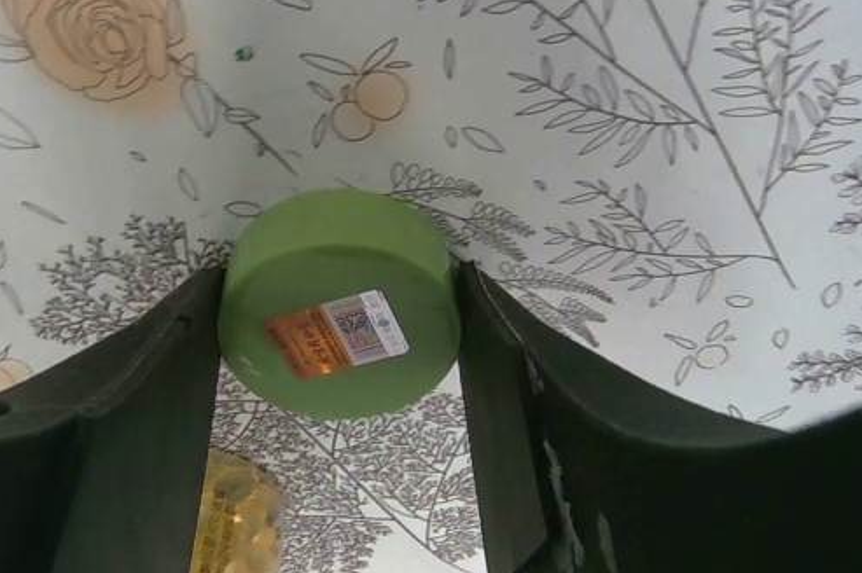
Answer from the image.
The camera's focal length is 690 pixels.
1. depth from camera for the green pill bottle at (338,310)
13.2 cm.
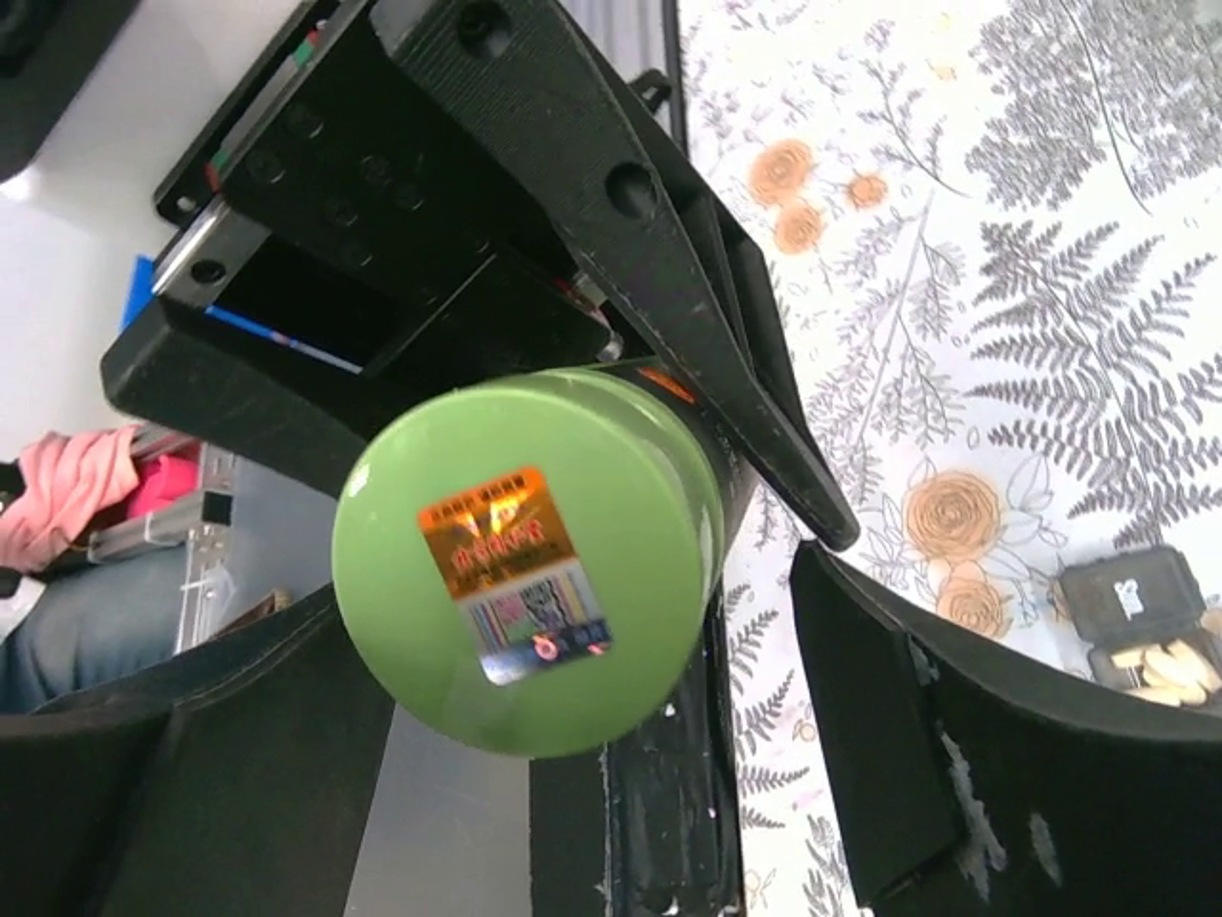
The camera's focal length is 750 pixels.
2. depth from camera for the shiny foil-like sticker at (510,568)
9.5 cm.
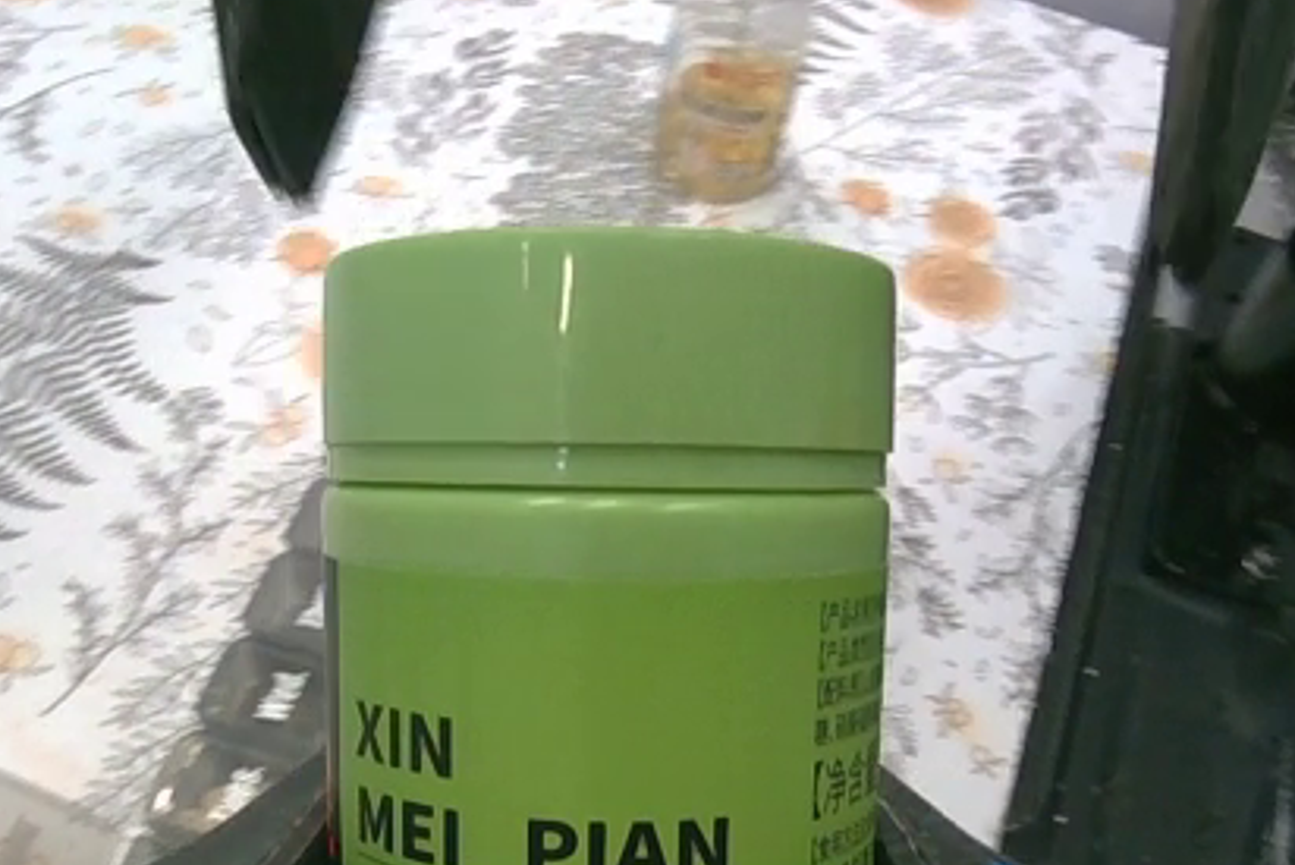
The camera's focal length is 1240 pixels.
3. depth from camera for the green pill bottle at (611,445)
8.5 cm.
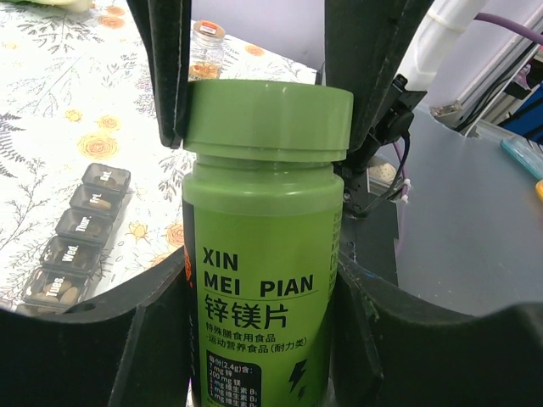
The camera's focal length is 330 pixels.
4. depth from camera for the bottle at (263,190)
8.0 cm.
